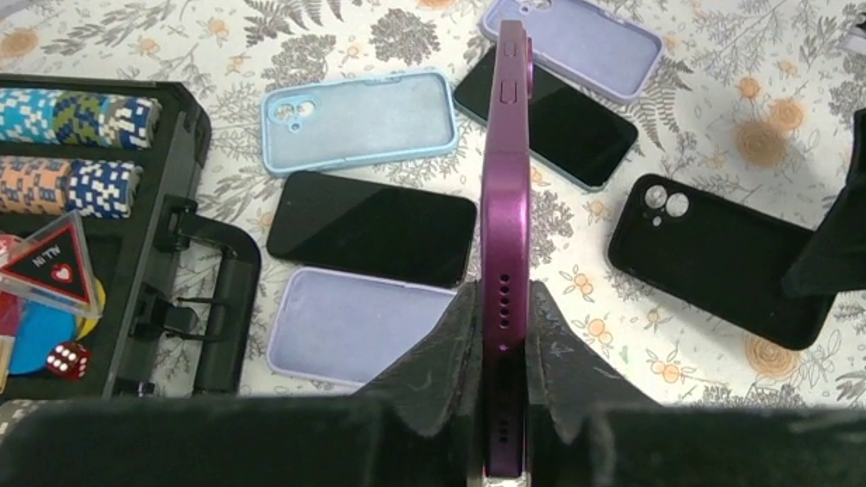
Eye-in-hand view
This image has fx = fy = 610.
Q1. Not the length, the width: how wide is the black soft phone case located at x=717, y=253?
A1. 7.6 cm wide.

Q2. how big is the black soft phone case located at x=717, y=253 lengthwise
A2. Best guess, 15.0 cm.

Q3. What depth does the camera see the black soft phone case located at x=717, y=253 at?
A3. Looks like 41.0 cm.

